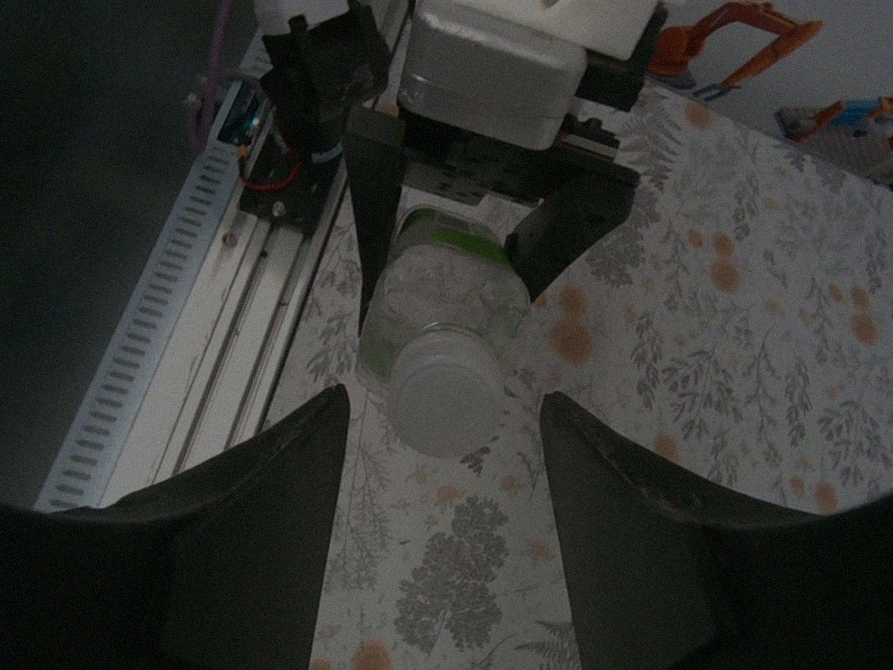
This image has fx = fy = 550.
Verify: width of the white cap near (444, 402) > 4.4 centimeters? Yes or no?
no
